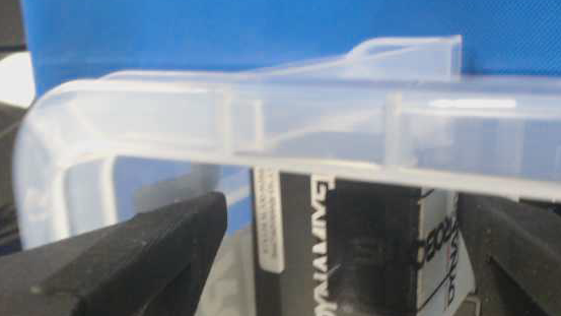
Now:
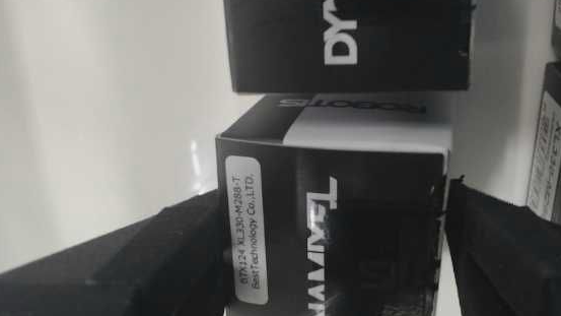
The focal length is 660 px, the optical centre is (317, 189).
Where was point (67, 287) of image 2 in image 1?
on the gripper
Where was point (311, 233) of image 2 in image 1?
moved
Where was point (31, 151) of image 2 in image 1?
out of view
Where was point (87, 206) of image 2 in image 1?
out of view
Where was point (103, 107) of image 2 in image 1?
out of view
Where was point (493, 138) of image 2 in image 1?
out of view
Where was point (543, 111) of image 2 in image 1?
out of view
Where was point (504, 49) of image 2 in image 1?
out of view
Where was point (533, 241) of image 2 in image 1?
on the gripper
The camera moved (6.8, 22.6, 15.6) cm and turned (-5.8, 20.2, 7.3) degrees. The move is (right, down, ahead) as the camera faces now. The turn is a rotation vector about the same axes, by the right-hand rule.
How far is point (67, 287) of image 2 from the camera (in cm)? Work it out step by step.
Match in image 1: it moves with the camera, so can't triangulate
Depth by eye ≈ 8.7 cm
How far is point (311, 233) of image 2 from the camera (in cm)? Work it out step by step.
Match in image 1: it moved, so can't triangulate
Depth by eye ≈ 13.4 cm
